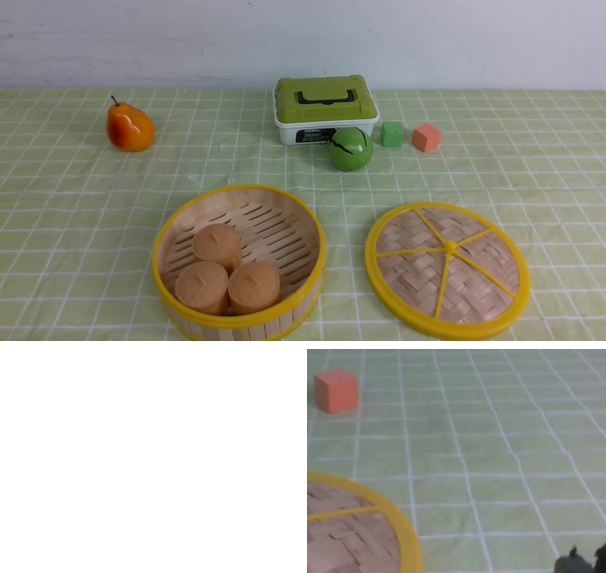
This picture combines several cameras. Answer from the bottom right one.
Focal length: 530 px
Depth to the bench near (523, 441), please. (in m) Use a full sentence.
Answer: The range from the camera to the bench near (523, 441) is 0.519 metres.
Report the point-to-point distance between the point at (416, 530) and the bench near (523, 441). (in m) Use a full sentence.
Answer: The point at (416, 530) and the bench near (523, 441) are 0.172 metres apart.
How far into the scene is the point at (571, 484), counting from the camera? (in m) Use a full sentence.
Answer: The range from the camera to the point at (571, 484) is 0.460 metres.
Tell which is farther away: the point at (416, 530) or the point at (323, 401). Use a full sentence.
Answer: Of the point at (416, 530) and the point at (323, 401), the one farther from the camera is the point at (323, 401).
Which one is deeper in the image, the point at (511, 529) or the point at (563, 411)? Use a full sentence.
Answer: Looking at the point at (563, 411) and the point at (511, 529), the one further back is the point at (563, 411).
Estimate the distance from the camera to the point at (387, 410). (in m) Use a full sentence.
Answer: The point at (387, 410) has a depth from the camera of 0.568 metres.
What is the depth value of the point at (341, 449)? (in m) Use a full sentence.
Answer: The point at (341, 449) appears at a camera distance of 0.490 metres.
